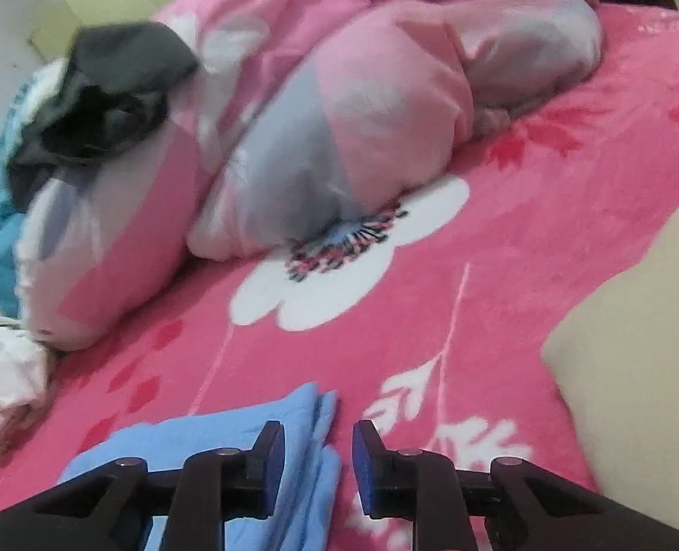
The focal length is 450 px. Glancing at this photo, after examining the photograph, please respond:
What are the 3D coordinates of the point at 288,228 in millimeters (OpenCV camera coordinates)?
(-48, -45, 431)

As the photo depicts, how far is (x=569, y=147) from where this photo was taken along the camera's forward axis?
0.326 meters

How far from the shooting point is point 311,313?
0.335 m

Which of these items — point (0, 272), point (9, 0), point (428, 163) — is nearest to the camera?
point (428, 163)

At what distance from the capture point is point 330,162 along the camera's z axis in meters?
0.378

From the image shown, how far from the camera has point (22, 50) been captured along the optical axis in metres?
1.710

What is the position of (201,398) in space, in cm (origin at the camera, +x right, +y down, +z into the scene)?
(-10.6, 9.3, 32.9)

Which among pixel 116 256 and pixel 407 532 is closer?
pixel 407 532

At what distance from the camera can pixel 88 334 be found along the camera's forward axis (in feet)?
1.807

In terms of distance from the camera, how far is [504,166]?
1.161ft

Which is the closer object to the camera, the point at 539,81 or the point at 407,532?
the point at 407,532

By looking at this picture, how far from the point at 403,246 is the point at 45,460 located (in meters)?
0.438

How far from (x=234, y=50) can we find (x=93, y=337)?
1.365ft

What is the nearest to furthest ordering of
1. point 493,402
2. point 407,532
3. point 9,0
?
point 407,532 < point 493,402 < point 9,0

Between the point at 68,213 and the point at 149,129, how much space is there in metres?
0.135

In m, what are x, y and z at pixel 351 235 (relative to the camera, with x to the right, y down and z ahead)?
(0.011, -0.035, 0.399)

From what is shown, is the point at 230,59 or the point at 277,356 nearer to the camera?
the point at 277,356

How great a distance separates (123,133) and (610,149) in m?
0.440

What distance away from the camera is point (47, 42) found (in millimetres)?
1750

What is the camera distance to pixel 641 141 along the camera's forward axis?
0.277 metres

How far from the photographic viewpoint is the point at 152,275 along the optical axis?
52.1 cm

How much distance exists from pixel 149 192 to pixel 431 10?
1.109 feet

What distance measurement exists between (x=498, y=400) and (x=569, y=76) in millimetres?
387
